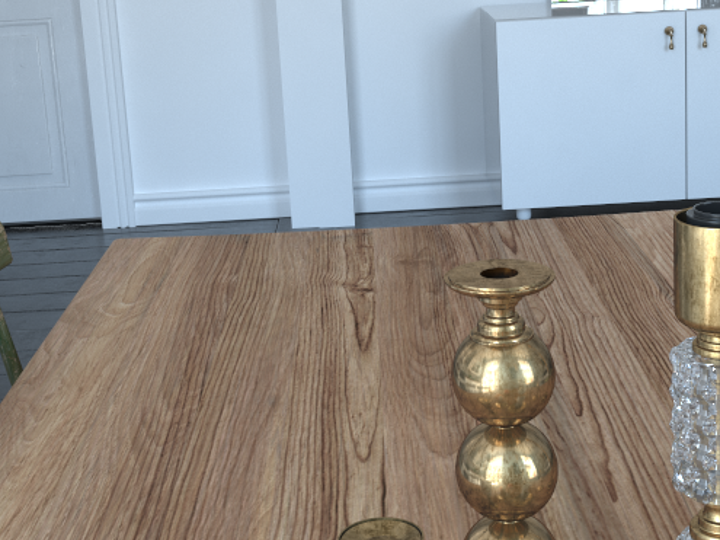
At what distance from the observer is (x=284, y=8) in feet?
14.2

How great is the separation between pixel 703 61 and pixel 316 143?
1.34 meters

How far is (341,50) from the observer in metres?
4.37

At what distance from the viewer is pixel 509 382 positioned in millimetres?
648

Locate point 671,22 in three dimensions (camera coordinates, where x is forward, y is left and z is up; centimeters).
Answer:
(399, -98, 78)

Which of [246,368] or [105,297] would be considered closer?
[246,368]

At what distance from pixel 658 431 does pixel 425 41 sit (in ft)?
11.9

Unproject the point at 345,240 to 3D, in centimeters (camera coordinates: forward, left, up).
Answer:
(166, 2, 4)

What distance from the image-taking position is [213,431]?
3.61 feet

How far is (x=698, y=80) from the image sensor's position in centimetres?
404

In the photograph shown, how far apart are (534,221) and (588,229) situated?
0.08 meters

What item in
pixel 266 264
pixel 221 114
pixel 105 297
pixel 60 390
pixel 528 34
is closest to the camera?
pixel 60 390

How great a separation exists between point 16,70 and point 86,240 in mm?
683

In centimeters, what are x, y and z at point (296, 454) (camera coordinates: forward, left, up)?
(105, 5, -15)

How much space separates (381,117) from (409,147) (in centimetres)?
15

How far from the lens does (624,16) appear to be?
398 centimetres

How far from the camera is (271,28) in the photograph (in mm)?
4544

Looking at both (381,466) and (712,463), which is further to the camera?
(381,466)

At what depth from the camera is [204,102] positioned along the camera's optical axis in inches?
182

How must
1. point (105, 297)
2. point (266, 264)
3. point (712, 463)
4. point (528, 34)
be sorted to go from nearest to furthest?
point (712, 463), point (105, 297), point (266, 264), point (528, 34)

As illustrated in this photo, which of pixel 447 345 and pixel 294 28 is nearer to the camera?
pixel 447 345

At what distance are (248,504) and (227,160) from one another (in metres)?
3.78

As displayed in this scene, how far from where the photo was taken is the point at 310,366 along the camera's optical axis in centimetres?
124
